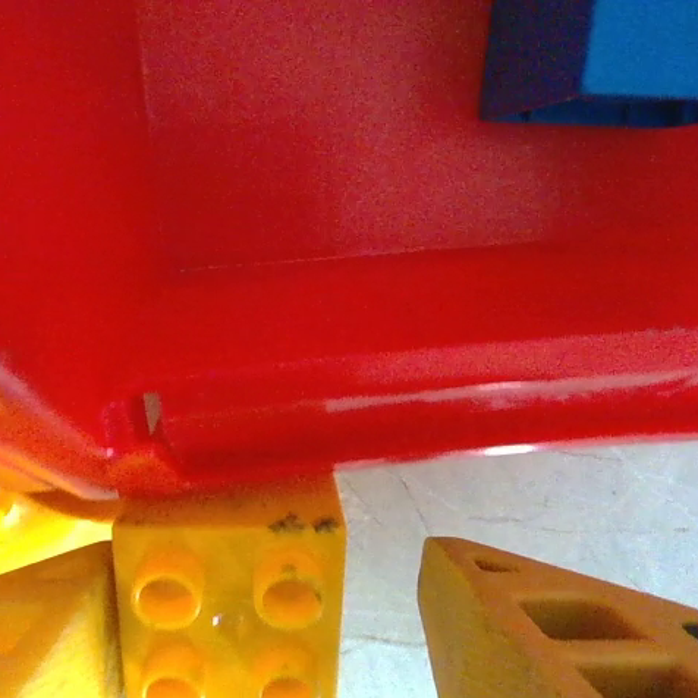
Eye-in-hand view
In a left-to-right scan of the image, is the blue brick at (569,62) met before or after the midpoint? after
Is it untrue that the yellow brick at (230,578) is not left of the blue brick at (569,62)? yes
